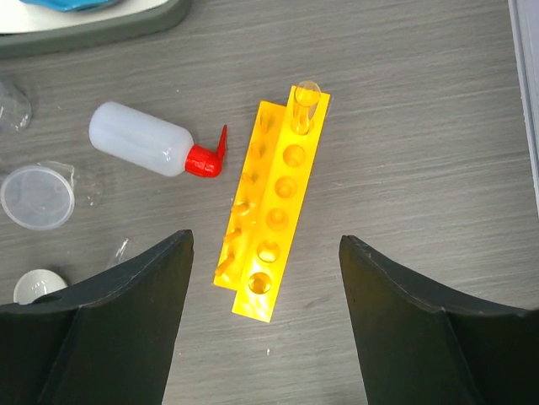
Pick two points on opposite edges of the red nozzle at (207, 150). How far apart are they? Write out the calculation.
Physical span ≈ 3.9 cm
Endpoints: (192, 147), (225, 154)
Span in pixels = √((225 - 192)² + (154 - 147)²) = 34 px
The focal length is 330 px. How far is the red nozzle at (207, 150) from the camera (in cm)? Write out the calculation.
Distance = focal length · physical span / span in pixels = 330 · 3.9 / 34 = 37.9 cm
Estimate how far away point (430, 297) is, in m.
0.076
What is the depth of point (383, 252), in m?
0.405
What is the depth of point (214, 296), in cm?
41.0
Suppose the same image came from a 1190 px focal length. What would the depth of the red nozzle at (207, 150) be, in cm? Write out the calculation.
Distance = focal length · physical span / span in pixels = 1190 · 3.9 / 34 = 136.5 cm
